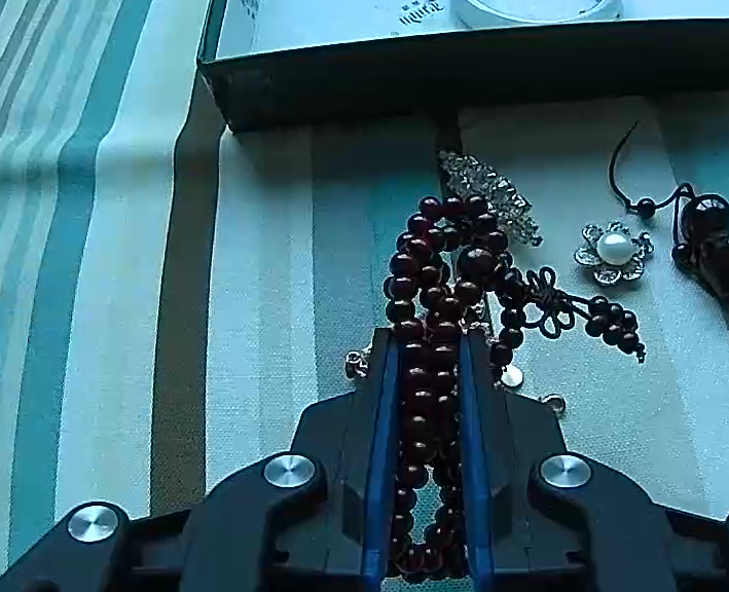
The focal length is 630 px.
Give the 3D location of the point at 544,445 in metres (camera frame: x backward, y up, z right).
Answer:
(-0.090, -0.023, 0.026)

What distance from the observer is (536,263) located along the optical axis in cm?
17.9

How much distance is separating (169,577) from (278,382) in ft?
0.338

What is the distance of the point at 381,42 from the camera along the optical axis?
0.585ft

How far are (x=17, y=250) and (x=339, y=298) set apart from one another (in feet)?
0.415

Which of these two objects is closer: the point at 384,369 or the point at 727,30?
the point at 384,369

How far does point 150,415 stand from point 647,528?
0.145 m

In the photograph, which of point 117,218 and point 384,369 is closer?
point 384,369

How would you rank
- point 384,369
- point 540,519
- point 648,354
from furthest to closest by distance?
1. point 648,354
2. point 384,369
3. point 540,519

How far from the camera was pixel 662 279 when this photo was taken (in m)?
0.170

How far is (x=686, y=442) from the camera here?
149mm

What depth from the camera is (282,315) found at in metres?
0.185

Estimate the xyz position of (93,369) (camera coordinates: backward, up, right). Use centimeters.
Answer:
(-18.6, -2.5, -8.5)

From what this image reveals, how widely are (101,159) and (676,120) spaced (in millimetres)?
210

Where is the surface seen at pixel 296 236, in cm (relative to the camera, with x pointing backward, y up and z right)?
(-19.6, 1.8, -2.1)

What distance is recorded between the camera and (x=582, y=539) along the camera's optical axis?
0.072 meters

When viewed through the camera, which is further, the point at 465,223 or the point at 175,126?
the point at 175,126

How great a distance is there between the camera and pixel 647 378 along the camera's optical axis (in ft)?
0.521

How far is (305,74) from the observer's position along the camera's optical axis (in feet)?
0.624

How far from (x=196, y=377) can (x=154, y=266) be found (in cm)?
4.3

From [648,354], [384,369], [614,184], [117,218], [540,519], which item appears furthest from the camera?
[117,218]

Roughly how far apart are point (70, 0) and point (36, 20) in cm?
2.1

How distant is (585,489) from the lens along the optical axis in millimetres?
76
